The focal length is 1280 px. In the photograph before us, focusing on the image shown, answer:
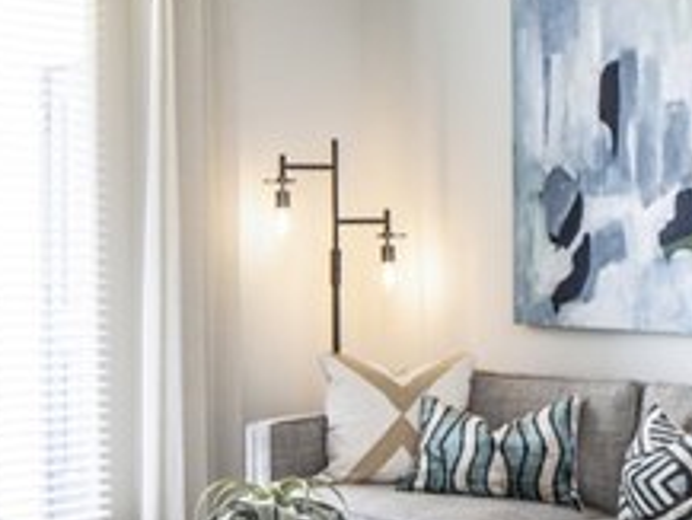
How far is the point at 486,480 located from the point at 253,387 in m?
1.17

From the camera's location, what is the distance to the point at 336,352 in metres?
4.57

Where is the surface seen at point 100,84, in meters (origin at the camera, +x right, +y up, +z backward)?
(-0.82, 0.58, -4.33)

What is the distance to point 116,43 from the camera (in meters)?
4.38

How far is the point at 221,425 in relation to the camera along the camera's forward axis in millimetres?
4425

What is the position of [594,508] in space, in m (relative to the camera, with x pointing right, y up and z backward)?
(0.73, -0.73, -3.73)

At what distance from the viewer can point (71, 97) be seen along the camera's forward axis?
4.27 meters

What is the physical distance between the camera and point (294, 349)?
15.6 feet

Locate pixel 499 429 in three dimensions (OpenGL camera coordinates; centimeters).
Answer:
(47, -52, -391)

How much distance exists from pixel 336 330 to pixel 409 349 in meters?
0.34

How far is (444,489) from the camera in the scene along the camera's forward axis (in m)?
3.78

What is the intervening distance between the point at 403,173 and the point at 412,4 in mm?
625

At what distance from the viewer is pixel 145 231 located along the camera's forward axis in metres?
4.32

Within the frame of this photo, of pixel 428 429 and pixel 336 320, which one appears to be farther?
pixel 336 320

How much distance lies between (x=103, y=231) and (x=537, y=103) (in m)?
1.50

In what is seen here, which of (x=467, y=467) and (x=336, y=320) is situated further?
(x=336, y=320)

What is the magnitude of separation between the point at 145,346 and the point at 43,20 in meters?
1.11

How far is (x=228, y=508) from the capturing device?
2.67 m

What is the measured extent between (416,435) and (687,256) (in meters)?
0.99

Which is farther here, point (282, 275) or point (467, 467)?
point (282, 275)

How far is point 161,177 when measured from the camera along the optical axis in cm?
426
